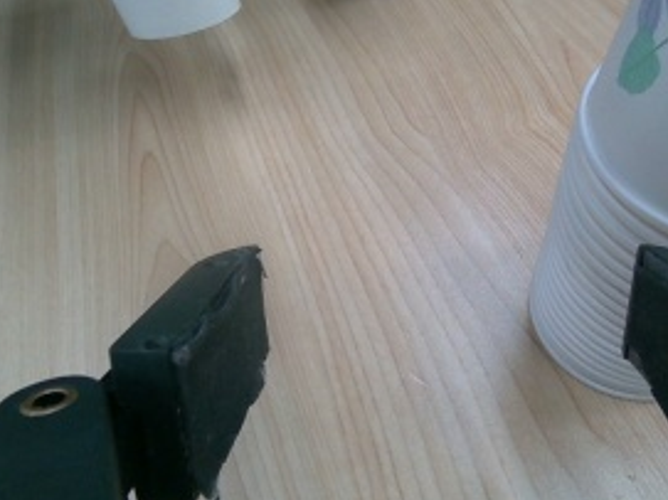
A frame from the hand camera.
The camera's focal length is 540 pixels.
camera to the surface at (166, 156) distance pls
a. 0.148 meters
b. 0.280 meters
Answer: b
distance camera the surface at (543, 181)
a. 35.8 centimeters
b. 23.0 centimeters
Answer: b
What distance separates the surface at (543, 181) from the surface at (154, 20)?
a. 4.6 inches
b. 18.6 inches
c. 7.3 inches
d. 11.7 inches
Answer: c
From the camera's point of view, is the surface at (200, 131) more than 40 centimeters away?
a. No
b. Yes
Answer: a
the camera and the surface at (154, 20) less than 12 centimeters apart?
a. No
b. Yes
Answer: a
